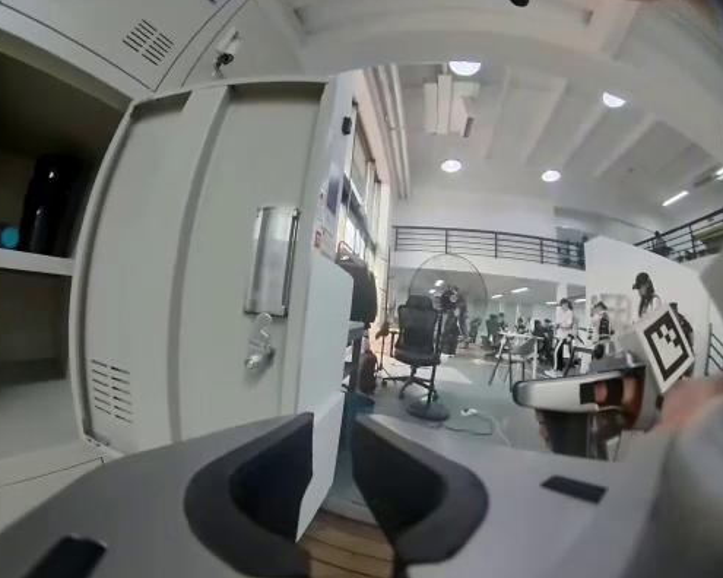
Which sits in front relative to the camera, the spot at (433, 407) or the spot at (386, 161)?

spot at (433, 407)

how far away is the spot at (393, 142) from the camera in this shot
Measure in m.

4.43

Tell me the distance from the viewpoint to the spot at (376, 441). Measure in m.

0.09

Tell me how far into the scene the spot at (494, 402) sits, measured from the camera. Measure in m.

2.11

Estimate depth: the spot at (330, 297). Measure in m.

0.69

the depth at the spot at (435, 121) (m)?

3.99

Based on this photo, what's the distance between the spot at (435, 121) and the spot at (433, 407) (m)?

5.11

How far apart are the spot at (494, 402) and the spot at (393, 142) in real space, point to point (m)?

5.05

